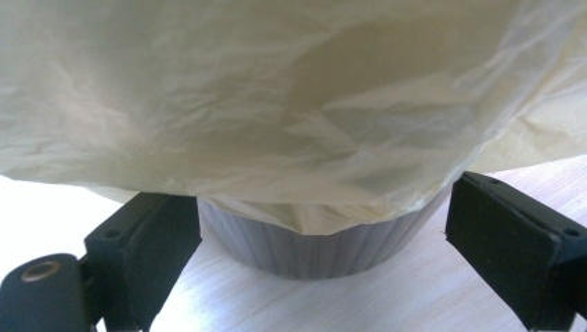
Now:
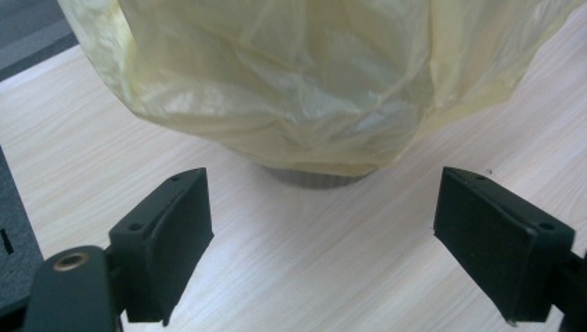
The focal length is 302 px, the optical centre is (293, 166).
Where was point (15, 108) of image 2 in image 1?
out of view
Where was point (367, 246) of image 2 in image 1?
[335, 311]
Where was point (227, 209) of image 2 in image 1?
hidden
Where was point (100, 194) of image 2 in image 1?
out of view
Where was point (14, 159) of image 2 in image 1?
out of view
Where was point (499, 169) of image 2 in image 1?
hidden
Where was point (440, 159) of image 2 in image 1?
hidden
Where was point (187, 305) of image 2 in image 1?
out of view
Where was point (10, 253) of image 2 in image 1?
out of view
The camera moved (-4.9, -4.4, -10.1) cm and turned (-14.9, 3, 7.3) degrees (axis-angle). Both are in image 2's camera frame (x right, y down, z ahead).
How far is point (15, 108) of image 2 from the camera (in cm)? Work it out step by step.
Same point in image 1: out of view, so can't triangulate
Depth ≈ 35.9 cm
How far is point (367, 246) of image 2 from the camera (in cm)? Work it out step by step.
Same point in image 1: (335, 311)
Lens distortion: small
With the camera's turn undone = (335, 311) rotated by (14.9, -3, -7.3) degrees = (328, 218)
Shift in x = 328 - 367 = -39 px
Pixels from centre = 328 - 293 = 35 px
Depth = (focal length * move right - pixels from centre * move ahead) / shift = (302 * (-4.9) - 35 * (-10.1)) / (-39) = (-1479.8 - (-353.5)) / (-39) = -1126.3 / (-39) = 28.9 cm
